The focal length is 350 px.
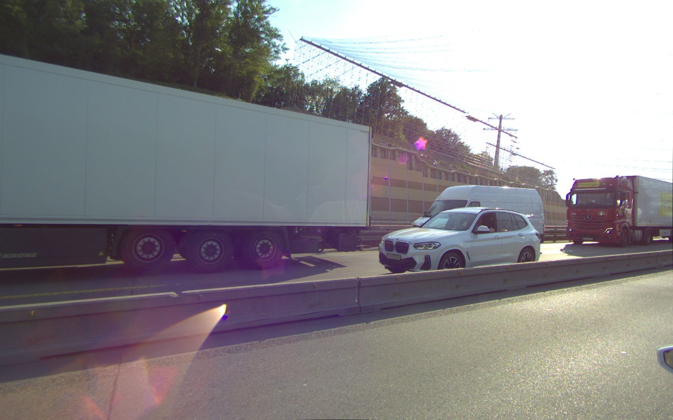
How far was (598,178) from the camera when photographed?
64.0ft

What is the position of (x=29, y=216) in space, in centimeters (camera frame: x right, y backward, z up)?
(-567, -633, -7)

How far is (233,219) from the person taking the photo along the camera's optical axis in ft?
27.1

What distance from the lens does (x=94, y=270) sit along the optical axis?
292 inches

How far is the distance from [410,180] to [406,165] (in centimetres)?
350

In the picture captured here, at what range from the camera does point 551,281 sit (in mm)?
7931

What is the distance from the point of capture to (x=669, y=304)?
237 inches

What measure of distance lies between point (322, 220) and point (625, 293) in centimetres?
688

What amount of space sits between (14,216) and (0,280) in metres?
1.22

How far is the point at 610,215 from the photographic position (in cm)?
1885

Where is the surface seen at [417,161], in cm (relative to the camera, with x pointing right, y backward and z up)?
(1695, -7441, 1051)

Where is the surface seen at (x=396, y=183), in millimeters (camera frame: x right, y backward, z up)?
(11619, -69157, 5533)

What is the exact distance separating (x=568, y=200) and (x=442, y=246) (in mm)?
17658

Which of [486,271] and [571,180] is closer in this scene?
[486,271]

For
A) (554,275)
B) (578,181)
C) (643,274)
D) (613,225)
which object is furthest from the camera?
(578,181)

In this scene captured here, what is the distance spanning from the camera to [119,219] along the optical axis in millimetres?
7058

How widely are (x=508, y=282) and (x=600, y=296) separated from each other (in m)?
1.63

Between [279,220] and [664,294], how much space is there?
8427mm

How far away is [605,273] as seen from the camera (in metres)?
9.41

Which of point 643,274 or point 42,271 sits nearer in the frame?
point 42,271

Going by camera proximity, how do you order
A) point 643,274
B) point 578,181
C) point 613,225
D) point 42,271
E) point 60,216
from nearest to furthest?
point 60,216 → point 42,271 → point 643,274 → point 613,225 → point 578,181

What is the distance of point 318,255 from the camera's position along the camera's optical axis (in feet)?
37.3

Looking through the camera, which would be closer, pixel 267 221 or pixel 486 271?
pixel 486 271
